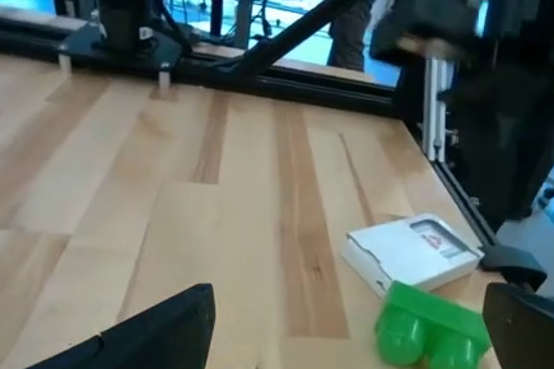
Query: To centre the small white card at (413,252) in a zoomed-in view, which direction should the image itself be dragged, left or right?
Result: Left
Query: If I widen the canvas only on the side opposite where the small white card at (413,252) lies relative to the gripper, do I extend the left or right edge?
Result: Left
